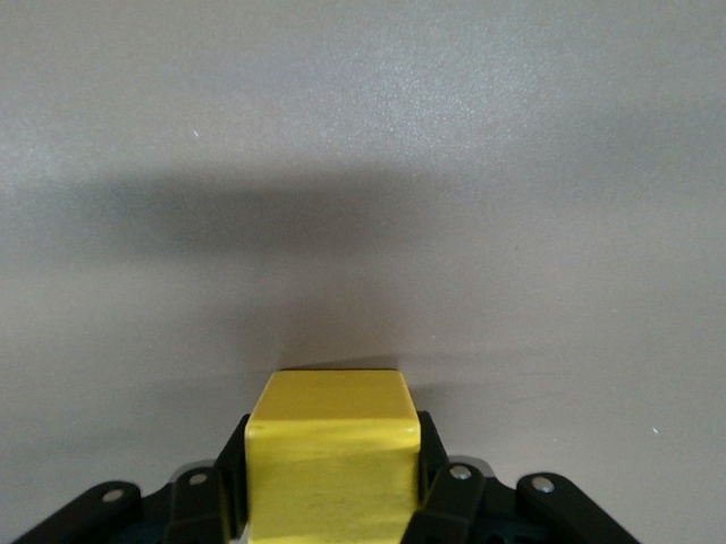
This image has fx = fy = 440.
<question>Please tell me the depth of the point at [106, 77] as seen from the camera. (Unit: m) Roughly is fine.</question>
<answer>0.14 m.</answer>
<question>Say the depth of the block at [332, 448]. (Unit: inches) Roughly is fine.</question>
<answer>5 in.</answer>
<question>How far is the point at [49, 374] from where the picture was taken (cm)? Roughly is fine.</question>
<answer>16 cm.</answer>
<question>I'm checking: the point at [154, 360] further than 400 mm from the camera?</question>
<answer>No.</answer>
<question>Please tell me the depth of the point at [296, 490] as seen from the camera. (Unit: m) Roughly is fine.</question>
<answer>0.12 m.</answer>
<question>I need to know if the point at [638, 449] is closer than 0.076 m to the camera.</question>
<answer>No.</answer>
